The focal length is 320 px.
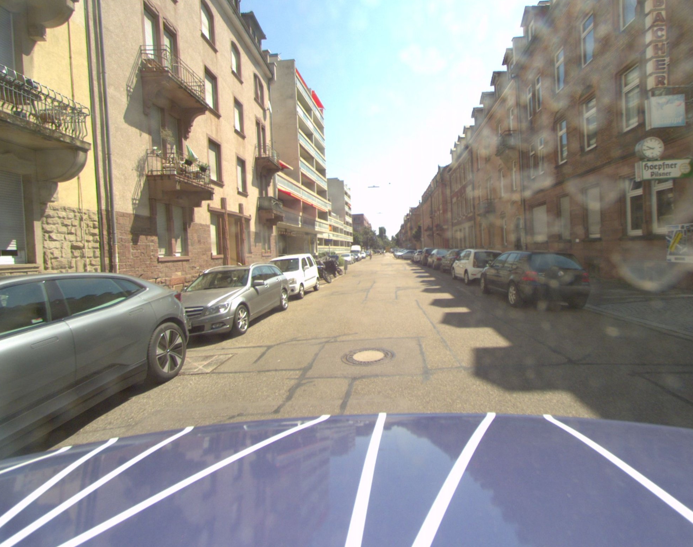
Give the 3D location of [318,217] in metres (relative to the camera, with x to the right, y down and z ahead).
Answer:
(-3.31, -7.44, 42.46)

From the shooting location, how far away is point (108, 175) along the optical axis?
33.1 feet

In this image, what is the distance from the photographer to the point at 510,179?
19568 mm

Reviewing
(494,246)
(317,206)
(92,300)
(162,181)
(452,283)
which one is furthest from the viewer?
(317,206)

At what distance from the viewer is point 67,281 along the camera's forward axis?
9.00 m

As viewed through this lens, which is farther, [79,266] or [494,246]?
[494,246]

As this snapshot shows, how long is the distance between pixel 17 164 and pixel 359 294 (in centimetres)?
947

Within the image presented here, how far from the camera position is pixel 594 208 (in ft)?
38.1

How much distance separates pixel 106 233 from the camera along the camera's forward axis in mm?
10104

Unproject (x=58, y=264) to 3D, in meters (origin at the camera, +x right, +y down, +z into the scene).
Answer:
(-6.93, -0.27, 8.75)

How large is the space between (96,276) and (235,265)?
30.5 ft

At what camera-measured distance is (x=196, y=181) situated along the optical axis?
1316cm

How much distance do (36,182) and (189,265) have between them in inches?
245

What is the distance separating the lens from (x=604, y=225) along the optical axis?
1084 centimetres

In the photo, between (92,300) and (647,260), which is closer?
(92,300)

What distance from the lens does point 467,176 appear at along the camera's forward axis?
32090 mm

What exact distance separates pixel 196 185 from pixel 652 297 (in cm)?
1688

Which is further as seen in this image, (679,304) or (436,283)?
(436,283)

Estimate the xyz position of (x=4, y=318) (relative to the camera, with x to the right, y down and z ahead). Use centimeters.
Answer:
(-294, 38, 322)

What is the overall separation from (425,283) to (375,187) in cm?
2325

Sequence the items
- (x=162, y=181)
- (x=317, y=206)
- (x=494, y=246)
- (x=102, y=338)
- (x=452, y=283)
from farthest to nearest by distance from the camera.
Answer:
1. (x=317, y=206)
2. (x=494, y=246)
3. (x=452, y=283)
4. (x=162, y=181)
5. (x=102, y=338)

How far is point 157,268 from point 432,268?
53.5 feet

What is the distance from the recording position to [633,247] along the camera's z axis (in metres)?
9.52
